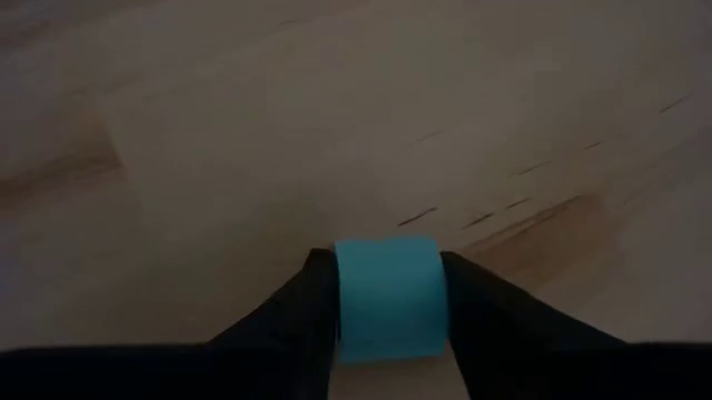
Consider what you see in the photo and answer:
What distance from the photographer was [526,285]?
12.1 centimetres

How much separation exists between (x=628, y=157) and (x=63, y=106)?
184 millimetres

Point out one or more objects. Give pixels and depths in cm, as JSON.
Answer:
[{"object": "light blue block", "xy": [388, 297], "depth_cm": 9.1}]

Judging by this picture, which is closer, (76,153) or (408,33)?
(76,153)

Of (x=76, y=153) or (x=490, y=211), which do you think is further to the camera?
(x=490, y=211)

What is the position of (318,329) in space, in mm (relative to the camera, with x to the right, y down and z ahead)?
(-8, 25, 71)

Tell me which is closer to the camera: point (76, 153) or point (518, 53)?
point (76, 153)

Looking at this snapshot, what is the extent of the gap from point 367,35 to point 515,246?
85mm

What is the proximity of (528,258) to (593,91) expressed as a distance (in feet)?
0.219

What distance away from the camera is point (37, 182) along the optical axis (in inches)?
3.76

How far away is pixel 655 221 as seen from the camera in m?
0.132

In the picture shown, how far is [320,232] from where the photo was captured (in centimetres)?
10.9

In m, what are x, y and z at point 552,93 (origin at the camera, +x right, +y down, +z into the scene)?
(0.069, -0.039, 0.127)

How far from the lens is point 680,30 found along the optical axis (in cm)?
14.0

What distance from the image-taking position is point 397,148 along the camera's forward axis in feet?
0.378

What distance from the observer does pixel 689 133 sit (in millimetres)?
138

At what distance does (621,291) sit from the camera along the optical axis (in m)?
0.127

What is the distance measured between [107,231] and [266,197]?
4.4 centimetres
